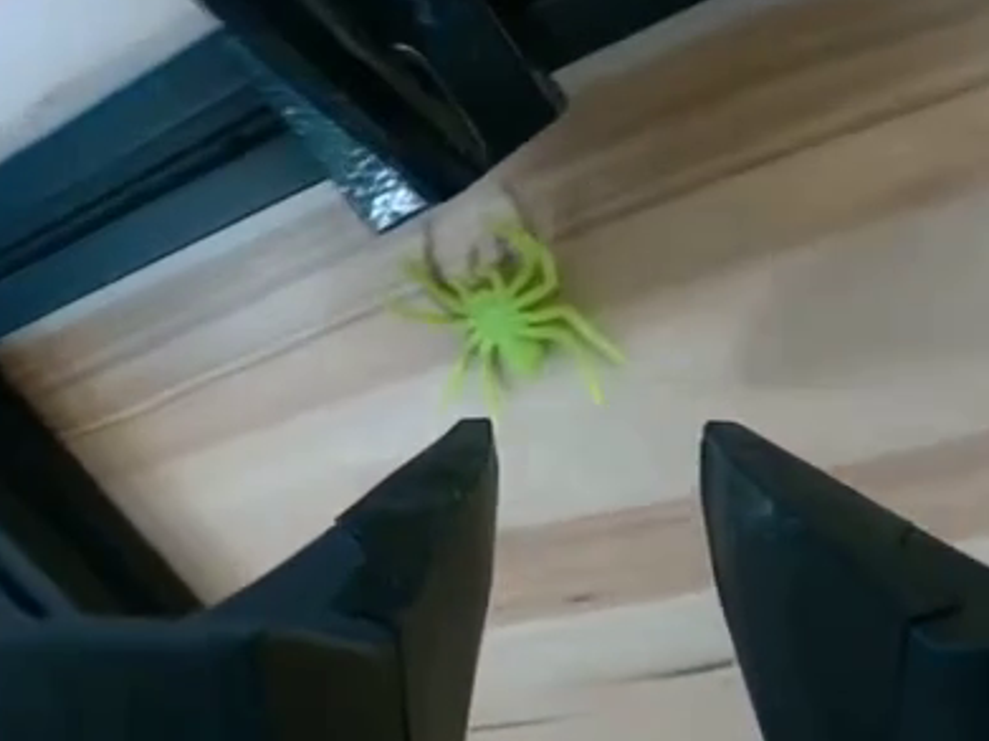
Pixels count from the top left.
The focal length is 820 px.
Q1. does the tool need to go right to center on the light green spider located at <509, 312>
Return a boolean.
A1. false

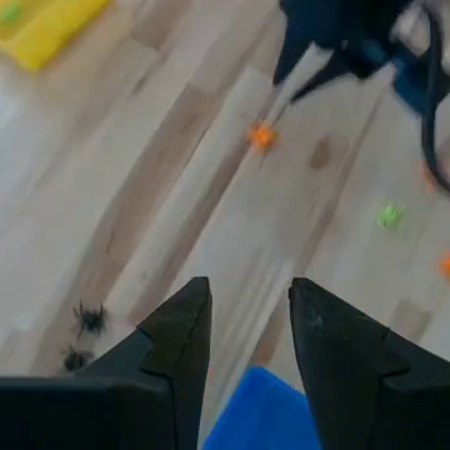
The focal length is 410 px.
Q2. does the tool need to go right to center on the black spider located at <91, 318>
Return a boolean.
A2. false

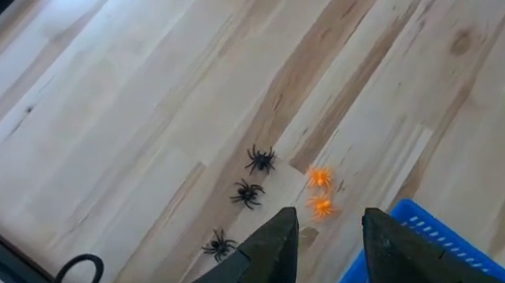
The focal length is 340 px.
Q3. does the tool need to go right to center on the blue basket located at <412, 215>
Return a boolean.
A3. true

